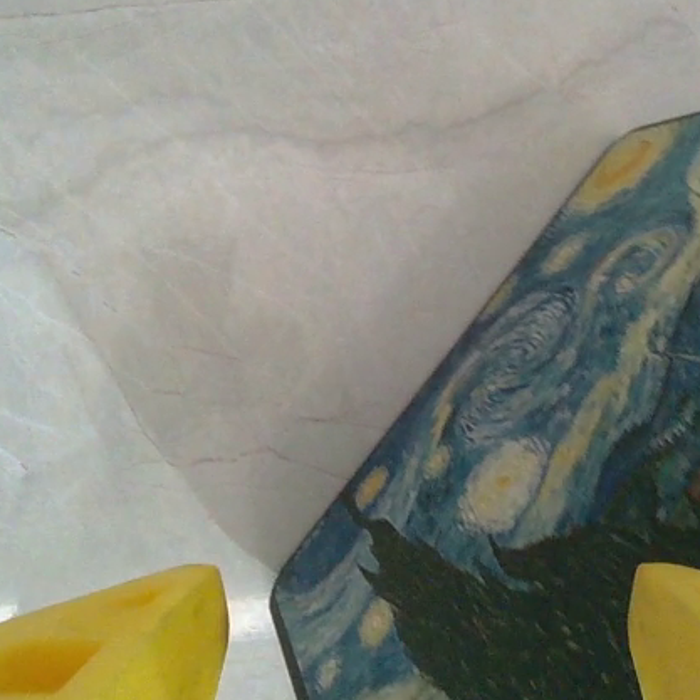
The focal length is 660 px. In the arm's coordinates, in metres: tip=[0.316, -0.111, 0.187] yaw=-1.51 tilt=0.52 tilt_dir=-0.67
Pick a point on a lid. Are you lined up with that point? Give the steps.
Lid: at (685, 381)
Spot straight below the gripper: (266, 411)
Error right in the image ≈ 0.082 m
Error up in the image ≈ 0.022 m
Image right, in the arm's axes = (cos(yaw), sin(yaw)) = (cos(-1.51), sin(-1.51)) = (0.061, -0.998)
Image up, in the arm's axes = (-sin(yaw), cos(yaw)) = (0.998, 0.061)
Move = error right × image right + error up × image up = 0.082 × (0.061, -0.998) + 0.022 × (0.998, 0.061) = (0.027, -0.080) m
Goal = tip + move = (0.316, -0.111) + (0.027, -0.080) = (0.343, -0.191) m
Distance to move = √(0.027² + (-0.080)²) = 0.084 m
Lined up (within 0.02 m)? 0.084 ≥ 0.02, so no
